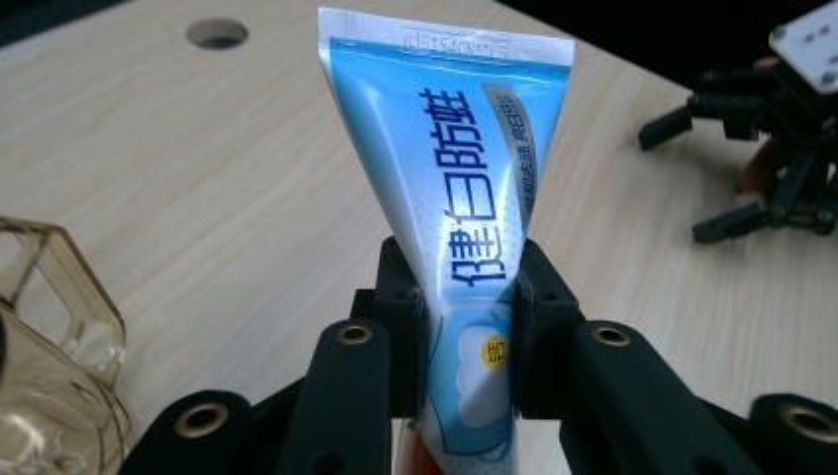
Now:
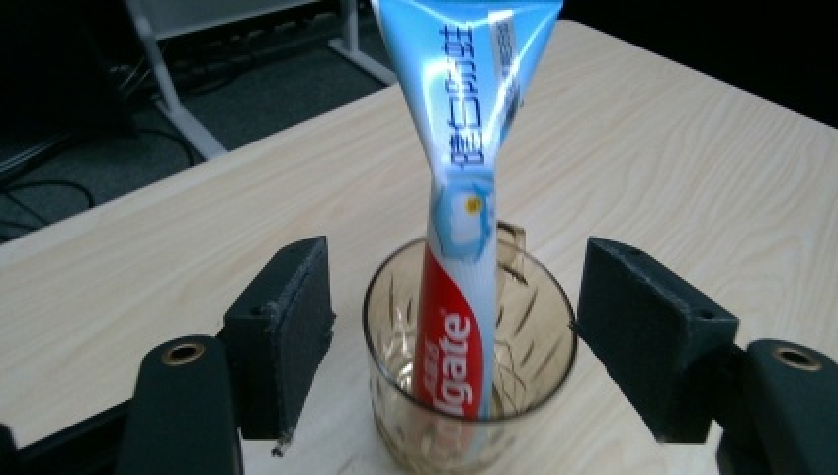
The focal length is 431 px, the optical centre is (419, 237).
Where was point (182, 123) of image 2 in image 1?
out of view
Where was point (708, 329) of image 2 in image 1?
on the gripper
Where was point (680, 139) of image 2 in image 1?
hidden
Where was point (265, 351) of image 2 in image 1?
on the gripper
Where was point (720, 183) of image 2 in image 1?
hidden
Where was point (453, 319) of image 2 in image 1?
out of view
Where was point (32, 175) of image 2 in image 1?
out of view
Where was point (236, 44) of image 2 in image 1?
out of view
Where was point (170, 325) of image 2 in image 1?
out of view
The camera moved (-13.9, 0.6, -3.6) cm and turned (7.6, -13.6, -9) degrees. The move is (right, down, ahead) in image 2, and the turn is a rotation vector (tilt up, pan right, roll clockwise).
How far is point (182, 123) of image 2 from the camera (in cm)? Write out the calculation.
In image 1: out of view, so can't triangulate
Estimated depth ≈ 144.8 cm
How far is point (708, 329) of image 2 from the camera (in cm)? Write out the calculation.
In image 1: it moves with the camera, so can't triangulate
Estimated depth ≈ 6.7 cm
